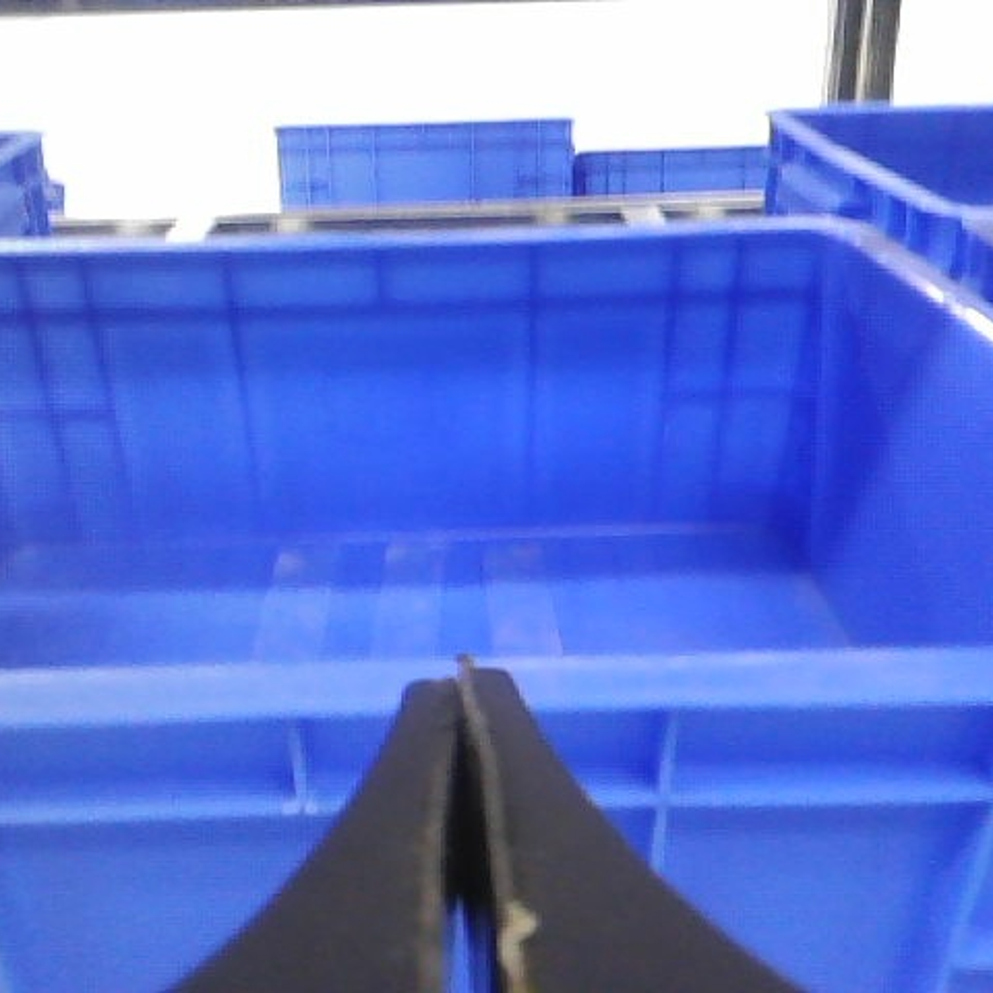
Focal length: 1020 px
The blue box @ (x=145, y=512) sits 0.426 meters from the gripper's fingertips.
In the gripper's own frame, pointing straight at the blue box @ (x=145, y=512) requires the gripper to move down.
